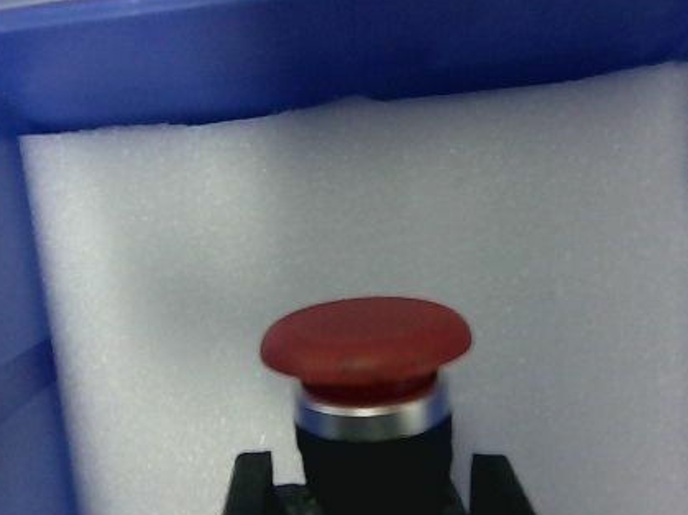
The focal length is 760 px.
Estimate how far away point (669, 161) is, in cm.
19.4
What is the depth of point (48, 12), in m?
0.157
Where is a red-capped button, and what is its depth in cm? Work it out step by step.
Position in the image: (357, 351)
Endpoints: (265, 361), (469, 341)
Apparent size = √((469 - 265)² + (361 - 341)²) = 205 px
Physical size ≈ 3.9 cm
Depth = focal length × physical size / apparent size = 760 × 3.9 / 205 = 14.5 cm
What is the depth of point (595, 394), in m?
0.201
